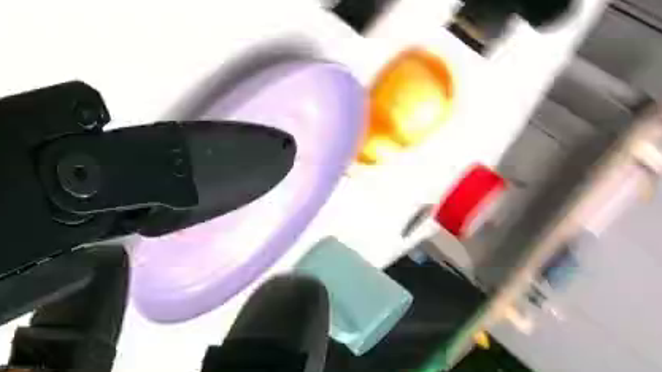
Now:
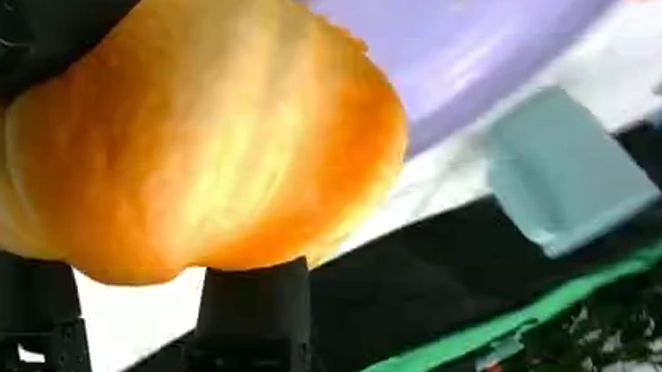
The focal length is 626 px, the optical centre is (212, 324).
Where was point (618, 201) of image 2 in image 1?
[386, 305]
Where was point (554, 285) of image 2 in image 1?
out of view
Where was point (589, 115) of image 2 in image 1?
[354, 251]
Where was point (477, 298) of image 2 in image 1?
out of view
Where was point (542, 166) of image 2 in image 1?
[333, 289]
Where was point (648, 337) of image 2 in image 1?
out of view
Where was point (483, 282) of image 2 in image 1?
out of view
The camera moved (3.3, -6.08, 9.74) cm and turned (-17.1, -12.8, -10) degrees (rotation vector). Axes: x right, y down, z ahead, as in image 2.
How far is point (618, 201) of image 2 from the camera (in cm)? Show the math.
Match in image 1: (386, 305)
Lens distortion: small
Corrected for the turn = (386, 305) rotated by (17.1, 12.8, 10) degrees = (582, 149)
Disparity in y = 149 - 201 = -52 px
Pixels from centre = 149 - 324 = -175 px
Depth = (focal length × move down - pixels from centre × move ahead) / disparity = (626 × (-6.08) - (-175) × 9.74) / (-52) = (-3806.08 - (-1704.5)) / (-52) = -2101.58 / (-52) = 40.4 cm
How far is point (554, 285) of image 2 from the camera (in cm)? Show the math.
Match in image 1: out of view, so can't triangulate
Depth by eye ≈ 87.5 cm
